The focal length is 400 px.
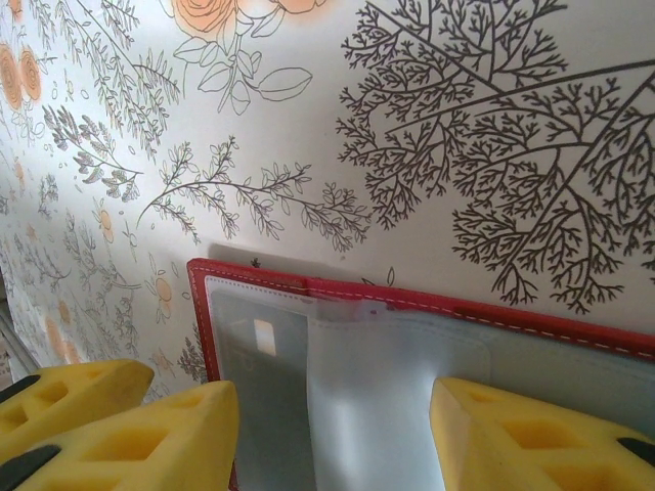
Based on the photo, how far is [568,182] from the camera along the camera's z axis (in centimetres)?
7.1

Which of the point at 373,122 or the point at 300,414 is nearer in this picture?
the point at 373,122

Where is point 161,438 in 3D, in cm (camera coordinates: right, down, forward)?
(-3.0, 3.4, 7.0)

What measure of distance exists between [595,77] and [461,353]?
0.196 ft

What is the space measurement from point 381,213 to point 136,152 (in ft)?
0.404

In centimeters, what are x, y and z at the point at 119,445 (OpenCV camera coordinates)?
(-3.7, 3.5, 6.9)

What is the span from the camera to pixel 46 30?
20.0 centimetres

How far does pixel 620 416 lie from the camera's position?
0.072 meters

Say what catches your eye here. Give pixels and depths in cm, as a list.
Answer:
- holder [409, 295]: 9.7 cm
- card [261, 389]: 14.2 cm

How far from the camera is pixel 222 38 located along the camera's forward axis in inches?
4.73

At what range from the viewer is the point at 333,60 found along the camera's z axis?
0.097 metres

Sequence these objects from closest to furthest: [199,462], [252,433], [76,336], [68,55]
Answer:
[199,462] → [252,433] → [68,55] → [76,336]

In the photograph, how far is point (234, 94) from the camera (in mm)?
122

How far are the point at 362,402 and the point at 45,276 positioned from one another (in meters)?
0.305

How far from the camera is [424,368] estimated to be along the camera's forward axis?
97 mm

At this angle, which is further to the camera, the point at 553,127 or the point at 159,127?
the point at 159,127

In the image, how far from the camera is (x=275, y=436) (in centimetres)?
14.3

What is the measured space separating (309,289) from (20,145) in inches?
10.63
